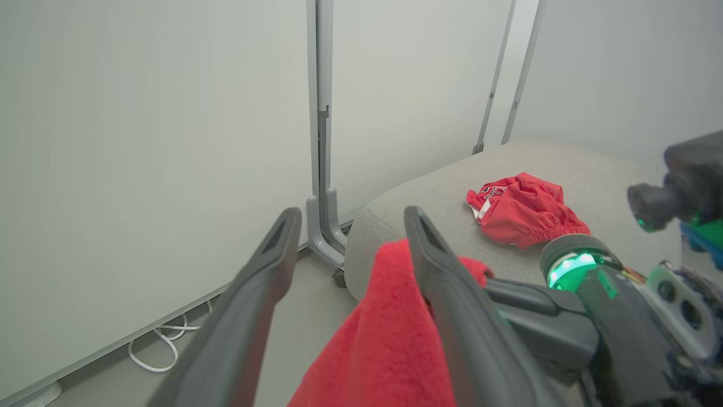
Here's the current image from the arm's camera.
The camera is separated from the point at <324, 179> by 85.8 centimeters.
The camera is separated from the point at <112, 135> by 45.5 centimeters.
The camera is separated from the red fabric seen at <384, 345> by 10.2 centimeters.
The camera is separated from the point at <425, 130> by 114.6 centimeters.
The camera is separated from the point at <448, 195> by 61.1 centimeters.
The camera is separated from the point at <533, 254> by 43.6 centimeters.
